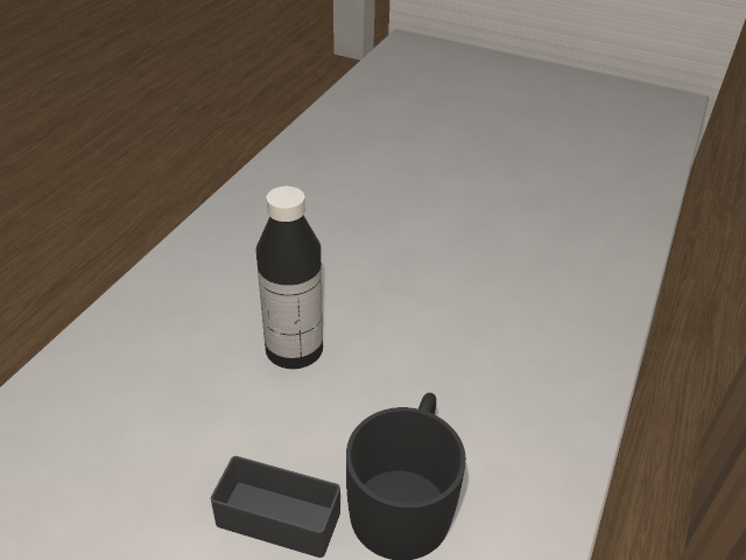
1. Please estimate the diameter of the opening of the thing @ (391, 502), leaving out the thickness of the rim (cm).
7.7 cm
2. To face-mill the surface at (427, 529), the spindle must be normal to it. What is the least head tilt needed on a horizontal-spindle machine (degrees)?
2 deg
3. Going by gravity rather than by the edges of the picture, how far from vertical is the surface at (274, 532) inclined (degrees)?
0 deg
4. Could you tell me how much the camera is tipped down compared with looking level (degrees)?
41 deg
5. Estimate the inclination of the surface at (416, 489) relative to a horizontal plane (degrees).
0 deg
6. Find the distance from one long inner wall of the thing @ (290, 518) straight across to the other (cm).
3.8 cm
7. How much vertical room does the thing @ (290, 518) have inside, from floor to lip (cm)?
3.3 cm
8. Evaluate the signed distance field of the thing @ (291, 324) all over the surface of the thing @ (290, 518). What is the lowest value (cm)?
12.3 cm
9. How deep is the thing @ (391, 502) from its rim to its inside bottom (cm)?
7.2 cm
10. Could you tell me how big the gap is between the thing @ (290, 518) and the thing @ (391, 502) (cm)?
0.5 cm
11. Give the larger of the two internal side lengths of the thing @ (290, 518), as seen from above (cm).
8.4 cm
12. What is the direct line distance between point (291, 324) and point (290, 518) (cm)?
16.2 cm
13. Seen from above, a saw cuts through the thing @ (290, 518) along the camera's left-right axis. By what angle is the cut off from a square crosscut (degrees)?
75 deg
